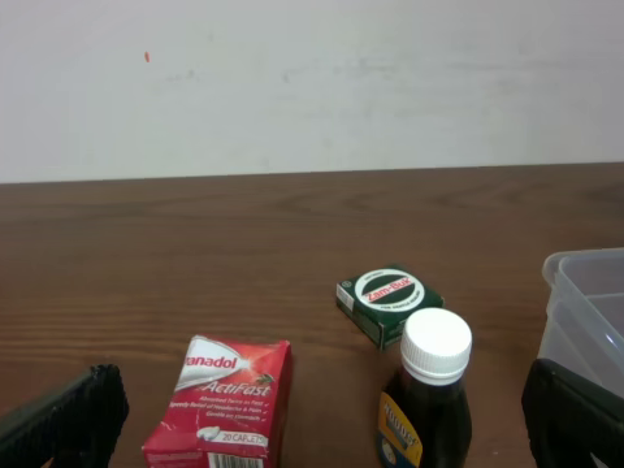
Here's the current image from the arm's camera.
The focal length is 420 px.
camera-to-surface at column 501, row 194 distance (mm) = 544
camera-to-surface at column 484, row 238 distance (mm) = 455
camera-to-surface at column 476, row 109 distance (mm) = 574
camera-to-surface at column 209, row 189 distance (mm) = 597
camera-to-surface at column 468, row 263 distance (mm) = 419
camera-to-surface at column 341, row 86 distance (mm) = 566
measured depth of the surface at column 463, row 103 (mm) = 570
the surface at column 209, row 189 to the surface at column 484, row 238 straight line (mm) = 366
